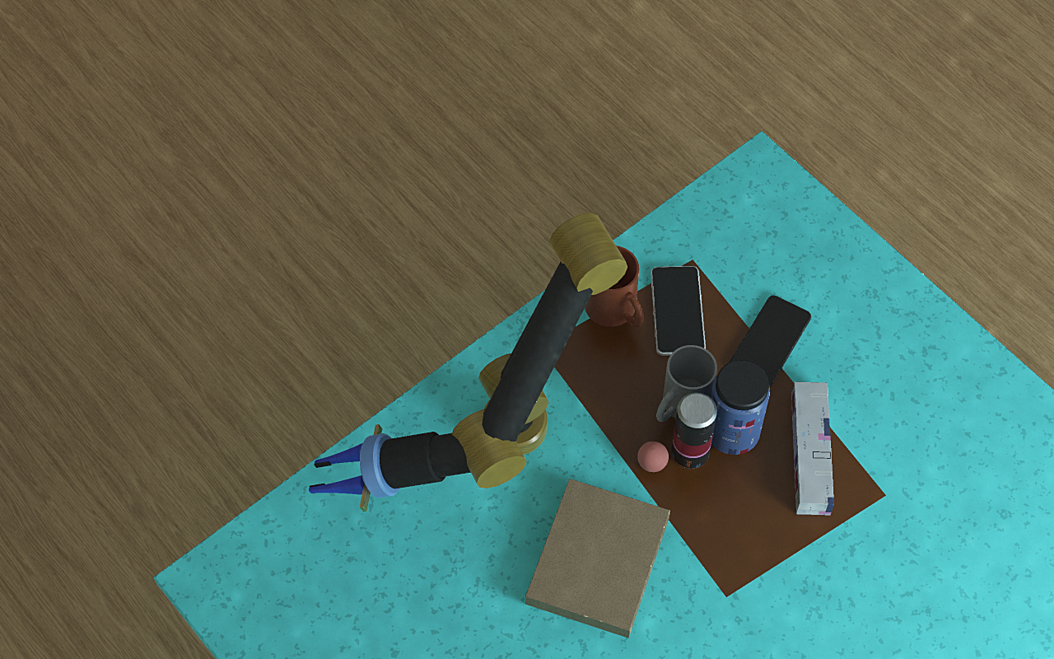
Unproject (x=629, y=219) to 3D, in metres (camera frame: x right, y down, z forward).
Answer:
(0.196, -0.210, 3.370)

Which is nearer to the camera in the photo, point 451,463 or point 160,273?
point 451,463

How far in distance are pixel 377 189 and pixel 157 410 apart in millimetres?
608

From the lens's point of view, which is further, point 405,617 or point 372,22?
point 372,22

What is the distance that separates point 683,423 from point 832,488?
0.757ft

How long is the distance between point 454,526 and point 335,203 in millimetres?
1142

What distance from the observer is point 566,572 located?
7.687ft

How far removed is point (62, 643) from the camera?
2961 millimetres

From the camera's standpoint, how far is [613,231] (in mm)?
3356

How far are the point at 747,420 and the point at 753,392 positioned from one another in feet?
0.15

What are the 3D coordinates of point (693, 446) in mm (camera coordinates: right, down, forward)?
(226, 159, 2385)

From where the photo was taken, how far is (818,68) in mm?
3544

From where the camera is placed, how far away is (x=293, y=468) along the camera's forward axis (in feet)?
10.23

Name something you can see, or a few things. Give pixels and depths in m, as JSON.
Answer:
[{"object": "phone", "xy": [677, 308], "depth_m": 2.567}, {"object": "mug", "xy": [686, 377], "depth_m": 2.510}]

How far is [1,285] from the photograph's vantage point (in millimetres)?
3311

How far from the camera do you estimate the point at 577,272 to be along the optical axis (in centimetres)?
213.6

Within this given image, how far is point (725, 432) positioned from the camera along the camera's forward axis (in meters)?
2.40

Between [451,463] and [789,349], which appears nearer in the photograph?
[451,463]
